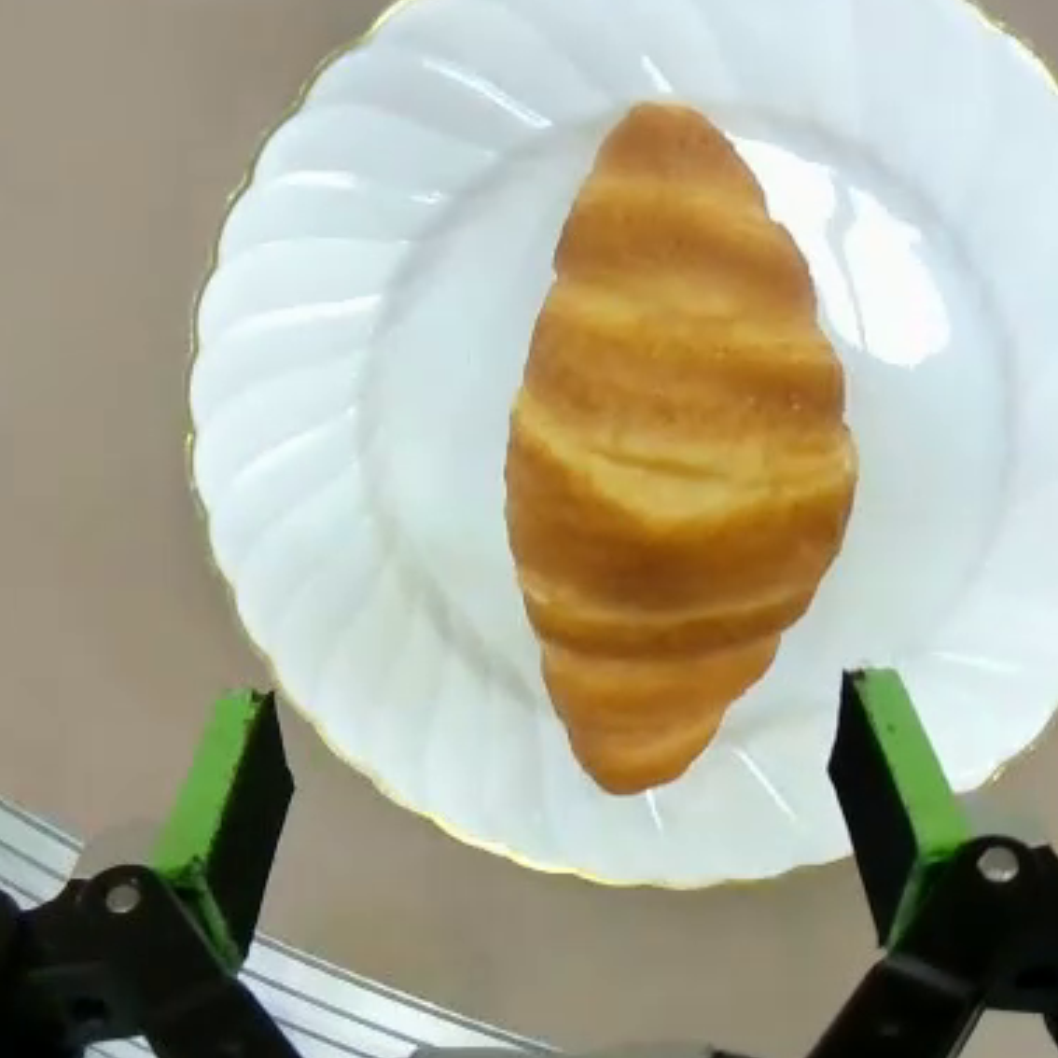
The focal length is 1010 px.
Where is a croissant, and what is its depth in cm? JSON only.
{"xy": [681, 438], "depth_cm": 17.7}
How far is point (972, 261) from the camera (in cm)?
19.6
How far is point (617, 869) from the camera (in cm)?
23.8
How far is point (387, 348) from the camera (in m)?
0.217
